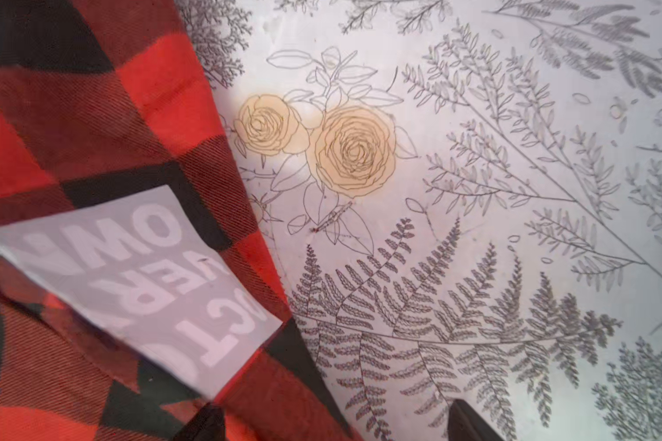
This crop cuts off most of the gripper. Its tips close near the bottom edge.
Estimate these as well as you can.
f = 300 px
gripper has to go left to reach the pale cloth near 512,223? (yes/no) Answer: no
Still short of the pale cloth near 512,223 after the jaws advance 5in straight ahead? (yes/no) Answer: no
